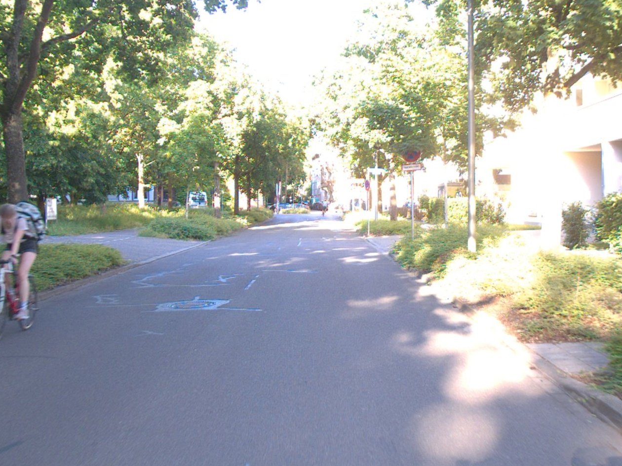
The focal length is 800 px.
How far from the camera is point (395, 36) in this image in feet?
124

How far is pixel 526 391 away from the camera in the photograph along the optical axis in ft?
22.3

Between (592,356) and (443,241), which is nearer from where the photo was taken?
(592,356)

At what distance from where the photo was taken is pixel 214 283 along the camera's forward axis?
16.1 meters

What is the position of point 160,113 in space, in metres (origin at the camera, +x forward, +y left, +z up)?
(44.16, 8.29, 6.28)

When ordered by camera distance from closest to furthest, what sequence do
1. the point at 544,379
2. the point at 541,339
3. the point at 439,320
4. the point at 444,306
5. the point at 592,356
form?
the point at 544,379 → the point at 592,356 → the point at 541,339 → the point at 439,320 → the point at 444,306

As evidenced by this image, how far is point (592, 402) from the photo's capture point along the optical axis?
629 centimetres

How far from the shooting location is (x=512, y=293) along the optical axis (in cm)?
1164

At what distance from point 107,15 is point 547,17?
10.3 metres

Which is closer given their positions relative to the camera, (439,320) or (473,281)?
(439,320)

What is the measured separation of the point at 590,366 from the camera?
758 cm

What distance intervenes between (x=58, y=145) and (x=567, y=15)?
25.7 m

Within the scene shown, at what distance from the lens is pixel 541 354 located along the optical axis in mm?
8352

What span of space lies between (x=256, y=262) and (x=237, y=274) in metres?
3.78

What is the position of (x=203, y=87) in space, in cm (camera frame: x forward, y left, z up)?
(4812, 646, 841)

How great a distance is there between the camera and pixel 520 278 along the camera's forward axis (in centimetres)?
1124

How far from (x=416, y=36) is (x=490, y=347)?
3132 cm

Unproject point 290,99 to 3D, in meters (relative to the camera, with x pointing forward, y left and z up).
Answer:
(59.35, 1.52, 9.49)

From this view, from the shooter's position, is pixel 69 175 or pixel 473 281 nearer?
pixel 473 281

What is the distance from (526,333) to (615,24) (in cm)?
462

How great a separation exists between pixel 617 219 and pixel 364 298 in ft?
33.1

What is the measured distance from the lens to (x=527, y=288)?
36.7 ft

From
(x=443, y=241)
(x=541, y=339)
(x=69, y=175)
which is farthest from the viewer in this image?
(x=69, y=175)
